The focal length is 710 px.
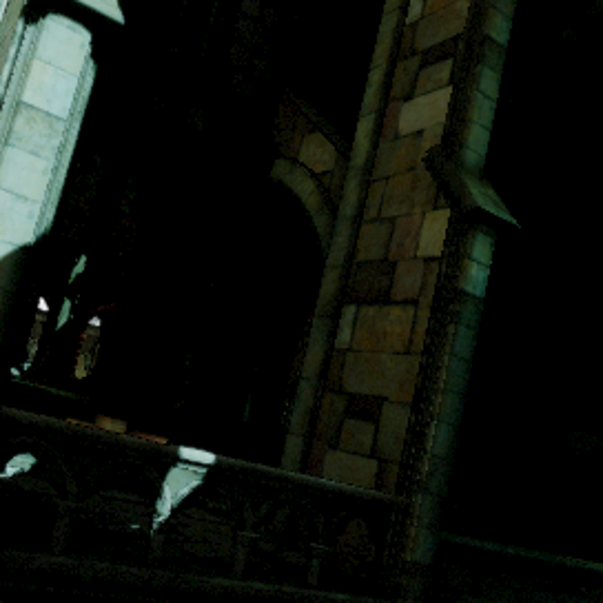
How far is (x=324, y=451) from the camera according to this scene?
10.3 meters

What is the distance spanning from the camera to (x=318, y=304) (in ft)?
37.0

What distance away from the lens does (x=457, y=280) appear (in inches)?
373

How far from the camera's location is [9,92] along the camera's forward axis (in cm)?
613

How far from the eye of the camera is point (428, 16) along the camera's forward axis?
447 inches

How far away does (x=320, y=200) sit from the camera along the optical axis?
1223 centimetres

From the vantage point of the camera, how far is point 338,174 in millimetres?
12111

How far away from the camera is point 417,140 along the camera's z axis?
35.1ft
